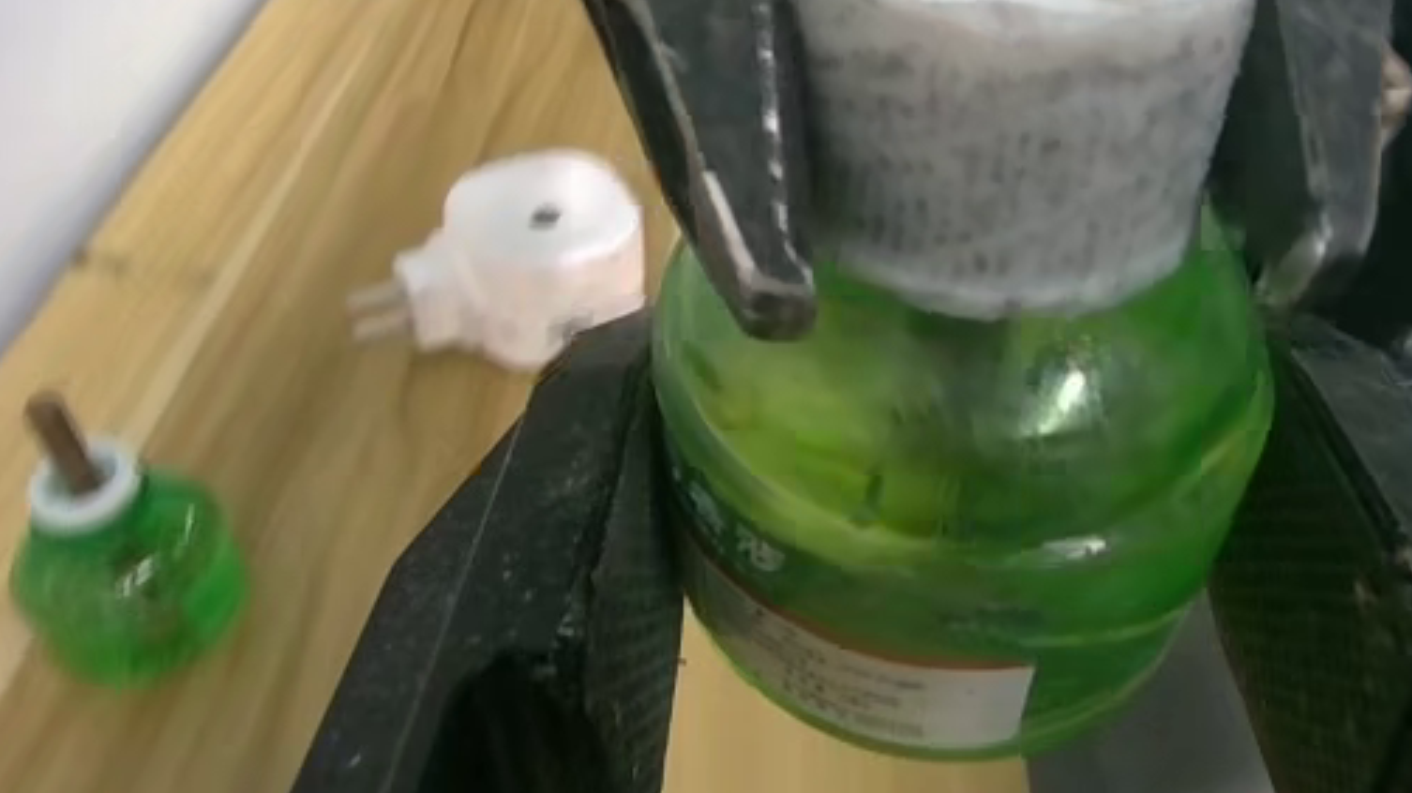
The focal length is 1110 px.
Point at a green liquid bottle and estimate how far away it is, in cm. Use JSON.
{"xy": [957, 524], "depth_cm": 6.0}
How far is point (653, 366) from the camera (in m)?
0.073
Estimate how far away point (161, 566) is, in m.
0.235
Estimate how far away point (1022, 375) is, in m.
0.061
